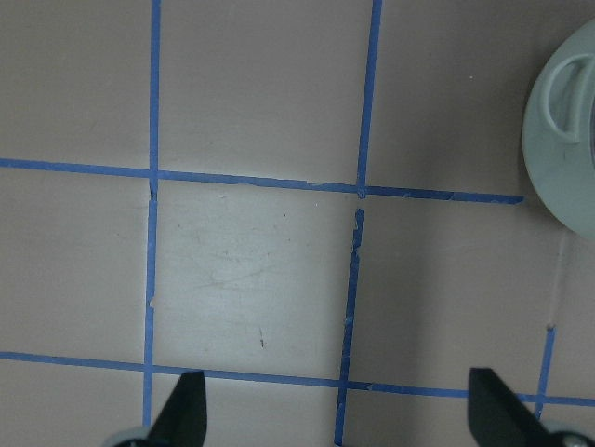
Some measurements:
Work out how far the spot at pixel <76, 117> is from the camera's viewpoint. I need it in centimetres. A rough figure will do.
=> Its depth is about 49 centimetres.
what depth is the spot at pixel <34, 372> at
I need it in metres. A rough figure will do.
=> Its depth is about 0.53 metres.
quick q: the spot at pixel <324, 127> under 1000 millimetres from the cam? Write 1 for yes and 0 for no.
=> 1
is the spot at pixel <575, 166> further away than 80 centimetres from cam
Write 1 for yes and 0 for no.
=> 0
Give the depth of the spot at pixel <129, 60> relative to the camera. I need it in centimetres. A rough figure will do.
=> Estimated at 48 centimetres.
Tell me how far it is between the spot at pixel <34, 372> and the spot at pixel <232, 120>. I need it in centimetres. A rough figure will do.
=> About 40 centimetres apart.
